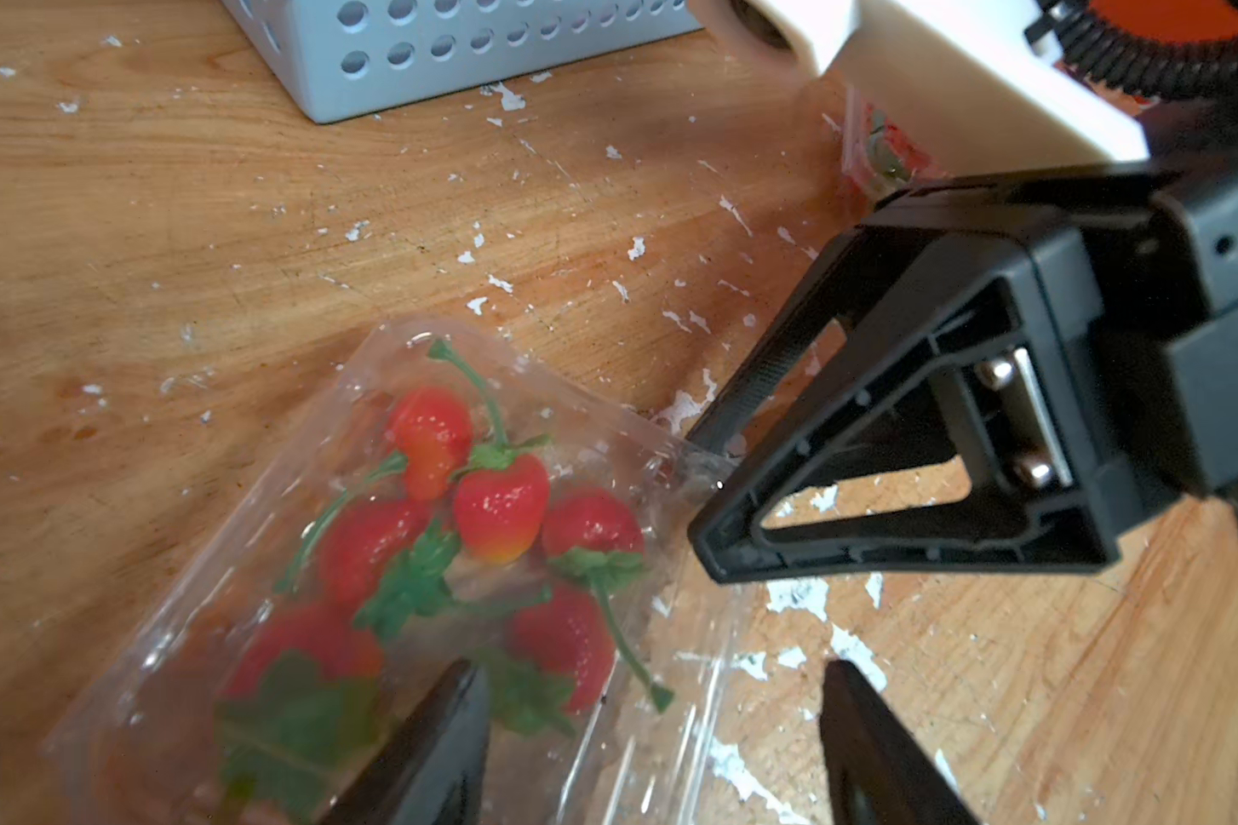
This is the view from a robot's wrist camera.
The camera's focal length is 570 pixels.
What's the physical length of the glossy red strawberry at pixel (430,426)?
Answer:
2.6 centimetres
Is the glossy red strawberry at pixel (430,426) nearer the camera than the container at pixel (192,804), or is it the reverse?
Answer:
the container
